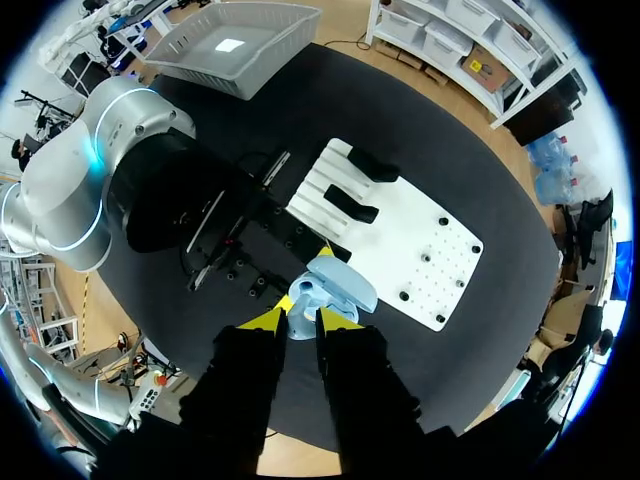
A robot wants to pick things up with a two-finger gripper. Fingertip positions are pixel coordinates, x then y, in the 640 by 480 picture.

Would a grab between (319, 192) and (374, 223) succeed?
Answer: Yes

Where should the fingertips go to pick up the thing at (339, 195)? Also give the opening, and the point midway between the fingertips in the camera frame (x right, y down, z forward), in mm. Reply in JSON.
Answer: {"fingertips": [[339, 221], [356, 193]], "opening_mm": 42, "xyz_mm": [50, -33, 262]}

